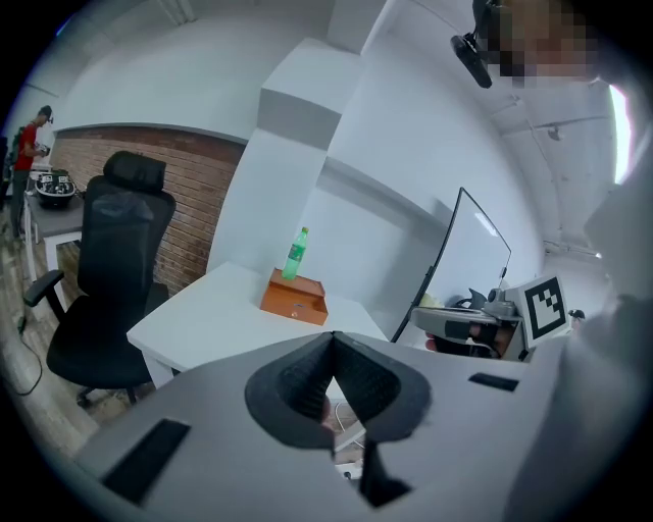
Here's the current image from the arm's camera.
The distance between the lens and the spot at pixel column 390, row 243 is 107.6 cm.
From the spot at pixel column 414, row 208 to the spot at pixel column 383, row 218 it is 23.8 cm.
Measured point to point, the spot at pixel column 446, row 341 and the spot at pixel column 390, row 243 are 99.7 cm apart.
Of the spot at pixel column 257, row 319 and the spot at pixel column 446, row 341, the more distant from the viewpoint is the spot at pixel column 257, row 319.
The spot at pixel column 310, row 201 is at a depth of 91.9 cm.
